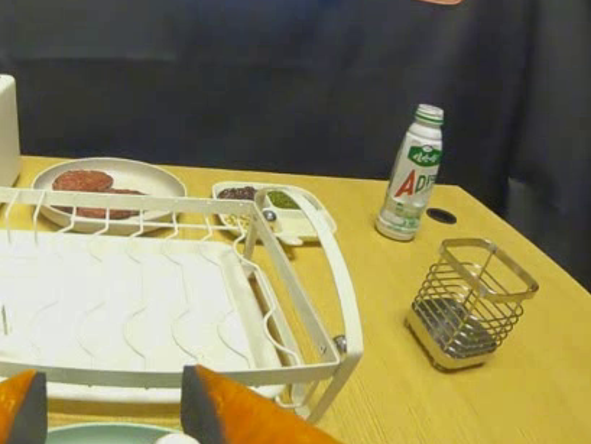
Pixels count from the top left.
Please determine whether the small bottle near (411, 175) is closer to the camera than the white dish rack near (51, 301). no
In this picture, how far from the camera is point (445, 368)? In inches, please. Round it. 16 in
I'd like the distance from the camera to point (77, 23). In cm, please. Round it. 68 cm
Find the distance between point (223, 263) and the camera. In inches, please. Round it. 19 in
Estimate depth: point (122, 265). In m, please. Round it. 0.44 m
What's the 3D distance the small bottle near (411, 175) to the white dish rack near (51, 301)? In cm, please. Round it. 48 cm
